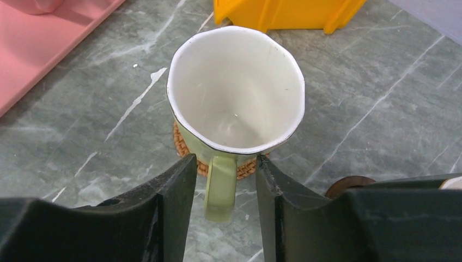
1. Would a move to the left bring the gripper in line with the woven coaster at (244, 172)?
Nope.
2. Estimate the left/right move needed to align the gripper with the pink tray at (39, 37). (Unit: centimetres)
Just about 20.6 cm to the left.
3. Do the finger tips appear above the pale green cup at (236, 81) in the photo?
Nope.
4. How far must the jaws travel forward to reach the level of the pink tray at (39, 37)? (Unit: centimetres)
Roughly 15.5 cm.
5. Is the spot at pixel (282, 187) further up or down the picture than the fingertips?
The spot at pixel (282, 187) is further down in the picture.
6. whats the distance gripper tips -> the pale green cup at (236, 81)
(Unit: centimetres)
I'd put it at 6.3 cm.
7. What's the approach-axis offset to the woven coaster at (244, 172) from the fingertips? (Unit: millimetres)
41 mm.
